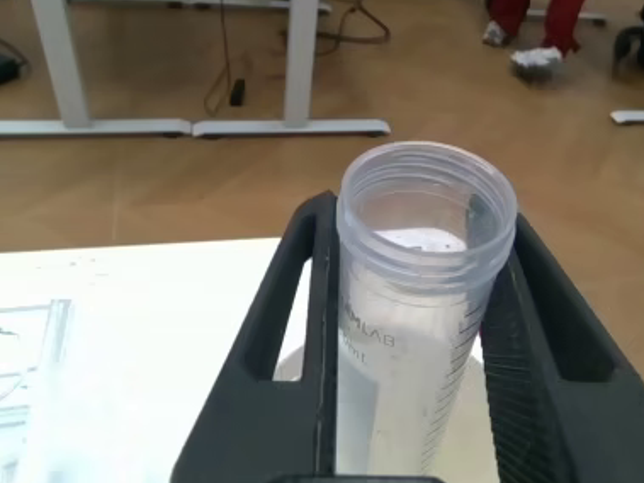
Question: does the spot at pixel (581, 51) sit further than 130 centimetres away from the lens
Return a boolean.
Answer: True

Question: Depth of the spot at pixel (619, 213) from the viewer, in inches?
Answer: 61 inches.

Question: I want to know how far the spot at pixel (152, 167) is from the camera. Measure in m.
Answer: 1.50 metres.

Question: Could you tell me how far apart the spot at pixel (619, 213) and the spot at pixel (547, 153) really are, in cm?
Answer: 32 centimetres.

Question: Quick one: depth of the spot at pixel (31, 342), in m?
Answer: 0.26 metres.

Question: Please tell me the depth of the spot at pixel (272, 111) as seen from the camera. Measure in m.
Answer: 1.77 metres.

